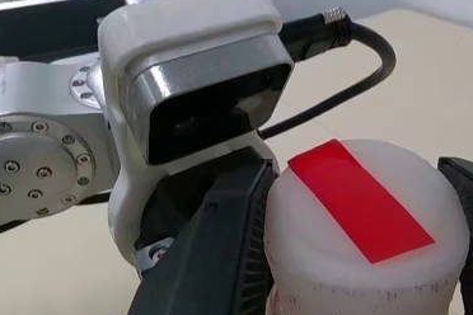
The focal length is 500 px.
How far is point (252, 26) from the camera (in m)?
0.134
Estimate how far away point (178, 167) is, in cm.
15.9
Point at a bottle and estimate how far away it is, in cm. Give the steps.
Pixel: (366, 238)
Edge pixels: (275, 285), (454, 288)
Size in pixels = sqrt((454 - 275)**2 + (288 - 285)**2) = 179 px
Physical size ~ 2.9 cm
Distance from the camera = focal length * physical size / size in pixels = 500 * 2.9 / 179 = 8.1 cm
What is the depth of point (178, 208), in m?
0.149
